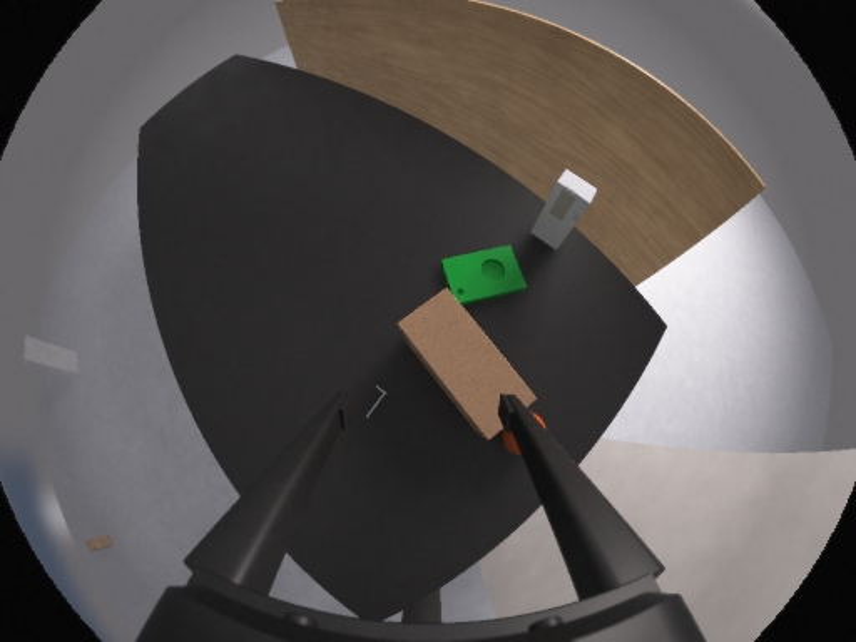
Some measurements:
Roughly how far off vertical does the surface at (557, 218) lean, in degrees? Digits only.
0
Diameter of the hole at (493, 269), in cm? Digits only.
3
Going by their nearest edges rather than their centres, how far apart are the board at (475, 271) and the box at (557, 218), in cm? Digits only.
4
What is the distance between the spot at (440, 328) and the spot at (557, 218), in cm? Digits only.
18
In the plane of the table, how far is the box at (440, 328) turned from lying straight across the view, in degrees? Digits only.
53
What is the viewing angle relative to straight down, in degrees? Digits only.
16
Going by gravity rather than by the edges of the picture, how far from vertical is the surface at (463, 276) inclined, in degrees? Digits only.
90
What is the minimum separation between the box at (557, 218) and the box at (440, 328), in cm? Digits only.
15
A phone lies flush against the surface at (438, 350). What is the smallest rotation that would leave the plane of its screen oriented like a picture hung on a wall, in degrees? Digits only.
90
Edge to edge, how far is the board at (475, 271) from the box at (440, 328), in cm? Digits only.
1
